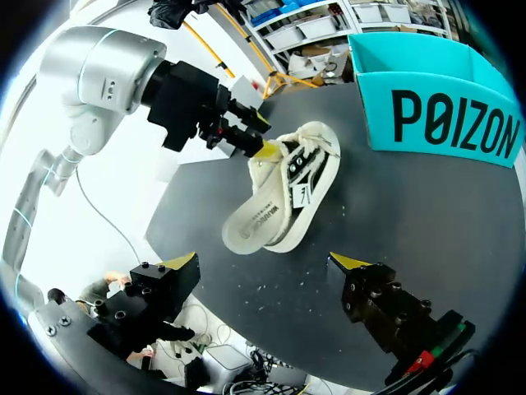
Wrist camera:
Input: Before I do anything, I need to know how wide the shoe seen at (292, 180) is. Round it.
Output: 12 cm
